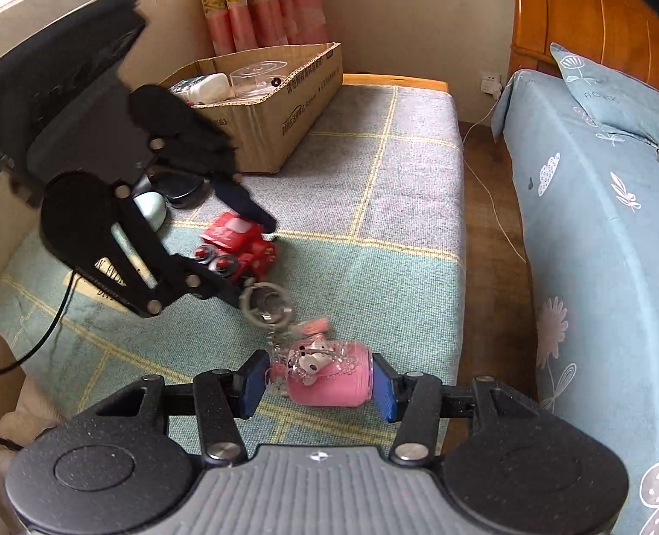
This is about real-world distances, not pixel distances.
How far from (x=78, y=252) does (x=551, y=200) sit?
0.827 meters

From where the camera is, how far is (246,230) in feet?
0.660

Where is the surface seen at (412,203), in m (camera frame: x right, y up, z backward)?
(0.068, 0.052, -0.249)

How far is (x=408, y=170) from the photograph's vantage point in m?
0.276

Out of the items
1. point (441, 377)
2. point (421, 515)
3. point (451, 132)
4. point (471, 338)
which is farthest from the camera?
point (471, 338)

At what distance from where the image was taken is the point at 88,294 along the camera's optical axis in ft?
0.746

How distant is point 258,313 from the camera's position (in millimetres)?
188

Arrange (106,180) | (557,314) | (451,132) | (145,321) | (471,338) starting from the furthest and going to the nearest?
(471,338), (557,314), (451,132), (145,321), (106,180)

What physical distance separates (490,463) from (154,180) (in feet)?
1.188

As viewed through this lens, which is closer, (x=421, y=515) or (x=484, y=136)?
(x=421, y=515)

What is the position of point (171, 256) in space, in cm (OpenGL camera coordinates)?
(-8.3, 0.7, -15.4)

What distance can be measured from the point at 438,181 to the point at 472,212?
84.7 centimetres

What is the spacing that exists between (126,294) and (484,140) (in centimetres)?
149.5

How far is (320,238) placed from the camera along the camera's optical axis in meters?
0.235

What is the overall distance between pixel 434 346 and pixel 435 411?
0.353 ft

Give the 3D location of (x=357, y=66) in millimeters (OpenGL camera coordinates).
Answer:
(129, 891, -1199)

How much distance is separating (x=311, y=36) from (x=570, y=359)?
1133mm

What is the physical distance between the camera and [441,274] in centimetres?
20.5

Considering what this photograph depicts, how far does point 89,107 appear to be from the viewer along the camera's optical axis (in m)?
0.117

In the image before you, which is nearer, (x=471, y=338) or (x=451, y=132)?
(x=451, y=132)

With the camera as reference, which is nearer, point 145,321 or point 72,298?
point 145,321

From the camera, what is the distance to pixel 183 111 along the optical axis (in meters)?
0.175

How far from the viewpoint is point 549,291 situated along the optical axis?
57.1 cm
